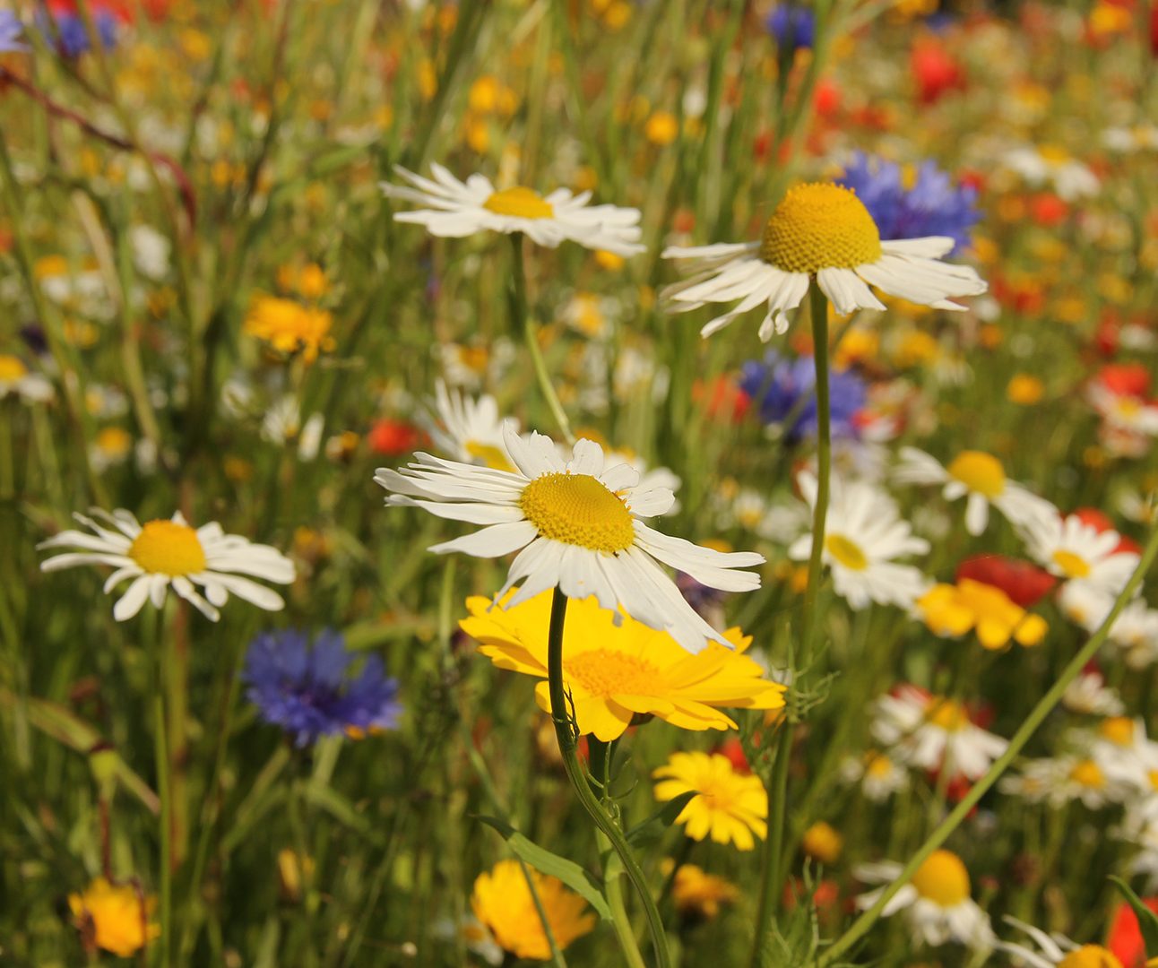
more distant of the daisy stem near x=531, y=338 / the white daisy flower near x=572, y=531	daisy stem
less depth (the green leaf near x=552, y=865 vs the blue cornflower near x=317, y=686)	green leaf
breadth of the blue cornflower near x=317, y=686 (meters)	0.03
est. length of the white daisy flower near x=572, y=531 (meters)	0.04
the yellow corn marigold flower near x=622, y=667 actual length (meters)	0.04
